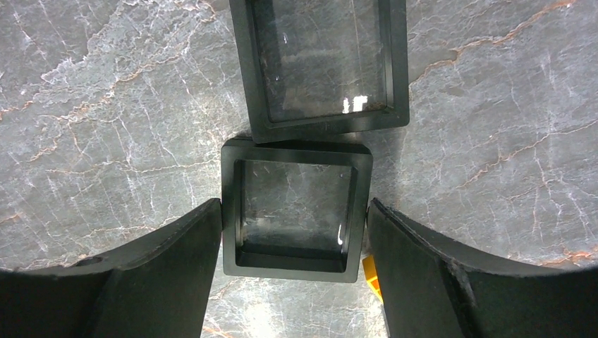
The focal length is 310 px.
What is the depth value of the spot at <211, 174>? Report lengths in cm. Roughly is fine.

It's 16 centimeters away.

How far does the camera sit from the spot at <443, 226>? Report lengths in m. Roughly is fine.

I'd estimate 0.16 meters.

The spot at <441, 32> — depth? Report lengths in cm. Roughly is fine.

I'd say 14 centimeters.

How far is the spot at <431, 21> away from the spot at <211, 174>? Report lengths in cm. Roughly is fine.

Around 13 centimeters.

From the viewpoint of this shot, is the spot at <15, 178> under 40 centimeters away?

yes

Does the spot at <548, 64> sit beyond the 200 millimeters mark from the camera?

no

